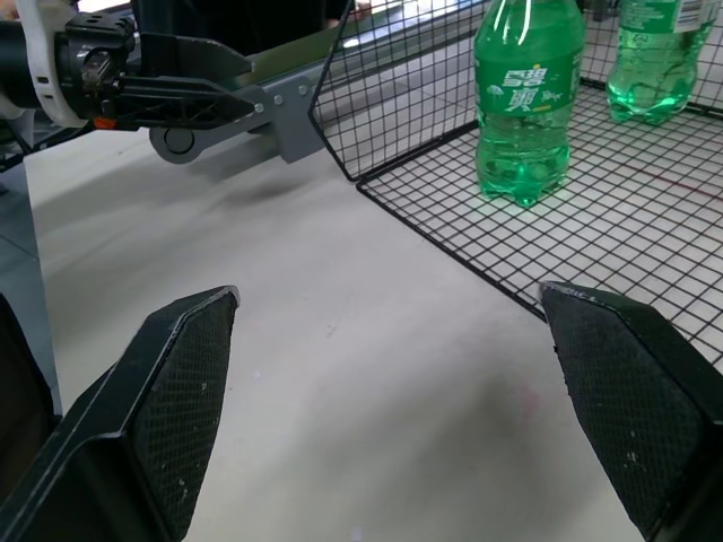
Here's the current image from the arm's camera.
Q: Figure out whether the point at 45,202 or the point at 356,417 is nearer the camera.
A: the point at 356,417
Q: What is the Euclidean distance between the point at 356,417 and the point at 328,316?
A: 0.068 m
Q: Can you tell how far the point at 328,316 is from the camera?
A: 0.257 m
Q: Report the depth value at the point at 156,384.
A: 0.063 m
Q: depth from camera for the point at 319,466
A: 0.190 m
